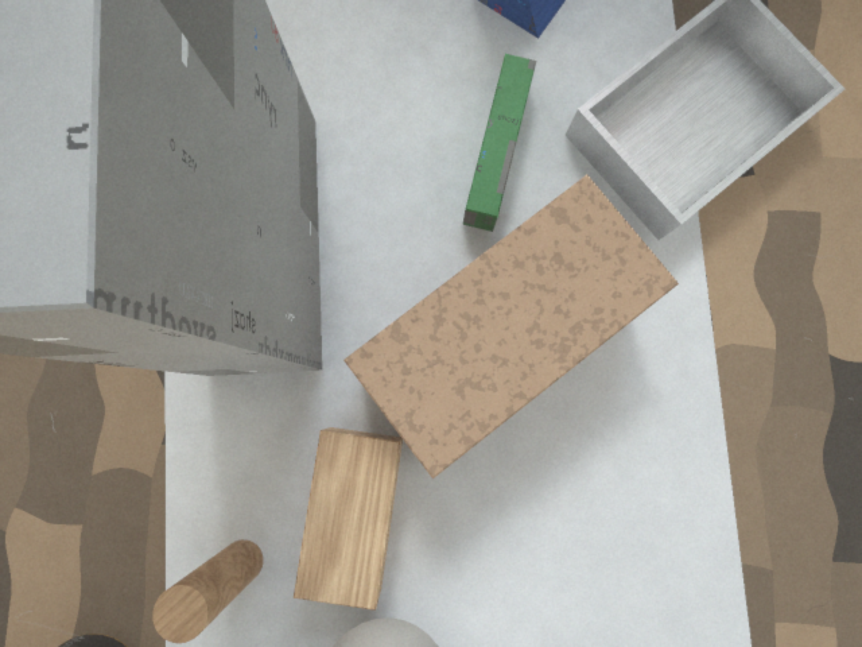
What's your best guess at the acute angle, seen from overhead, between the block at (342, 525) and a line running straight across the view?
82°

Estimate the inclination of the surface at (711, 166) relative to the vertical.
90°

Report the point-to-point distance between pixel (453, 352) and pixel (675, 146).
178 mm

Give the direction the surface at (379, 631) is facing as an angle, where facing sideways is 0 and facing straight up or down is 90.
12°

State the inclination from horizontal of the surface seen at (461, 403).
0°

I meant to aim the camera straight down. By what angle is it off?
7°

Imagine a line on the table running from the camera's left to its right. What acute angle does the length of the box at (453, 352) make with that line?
38°

